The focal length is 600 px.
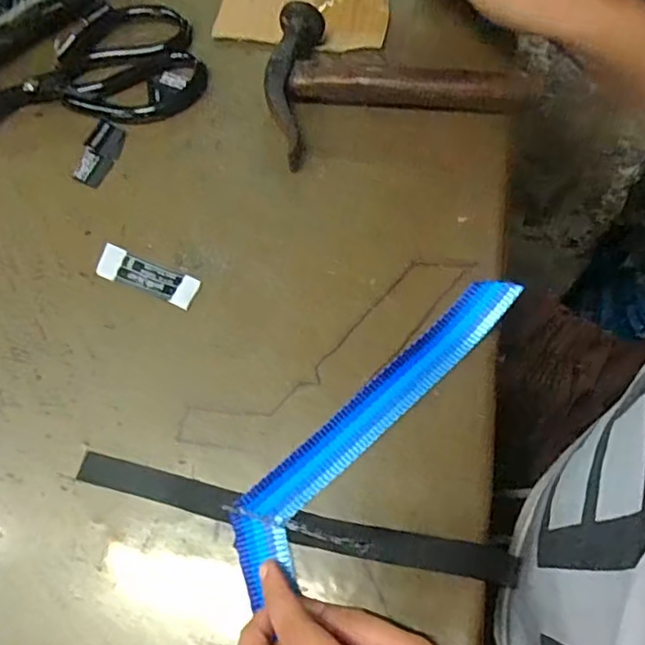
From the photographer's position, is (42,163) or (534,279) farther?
(534,279)

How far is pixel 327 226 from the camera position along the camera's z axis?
0.38 metres

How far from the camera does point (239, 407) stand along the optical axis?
33.2 cm

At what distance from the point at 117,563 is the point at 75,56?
350 millimetres

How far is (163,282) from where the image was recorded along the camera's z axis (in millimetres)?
363

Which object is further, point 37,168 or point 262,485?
point 37,168

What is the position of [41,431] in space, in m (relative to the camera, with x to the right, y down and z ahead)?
(-0.154, 0.060, 0.328)

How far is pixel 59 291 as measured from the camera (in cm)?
36.5

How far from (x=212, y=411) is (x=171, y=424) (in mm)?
23

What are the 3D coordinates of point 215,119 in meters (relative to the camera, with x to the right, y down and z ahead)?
(-0.076, -0.144, 0.424)

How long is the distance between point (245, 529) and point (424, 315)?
0.511 feet

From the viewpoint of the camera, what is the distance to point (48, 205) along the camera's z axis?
0.39 meters

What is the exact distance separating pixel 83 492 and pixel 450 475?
0.631 feet

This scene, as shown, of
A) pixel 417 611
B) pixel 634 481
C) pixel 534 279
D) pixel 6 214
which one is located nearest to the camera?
pixel 634 481

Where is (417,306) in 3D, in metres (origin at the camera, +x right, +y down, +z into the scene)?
(0.057, -0.009, 0.356)

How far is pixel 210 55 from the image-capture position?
44.7cm

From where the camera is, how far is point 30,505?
0.31 meters

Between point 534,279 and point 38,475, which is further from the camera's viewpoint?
point 534,279

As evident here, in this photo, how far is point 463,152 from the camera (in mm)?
396

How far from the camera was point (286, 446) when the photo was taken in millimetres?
321

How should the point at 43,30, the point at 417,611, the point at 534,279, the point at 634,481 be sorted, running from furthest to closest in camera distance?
1. the point at 534,279
2. the point at 43,30
3. the point at 417,611
4. the point at 634,481

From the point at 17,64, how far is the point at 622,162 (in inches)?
23.70
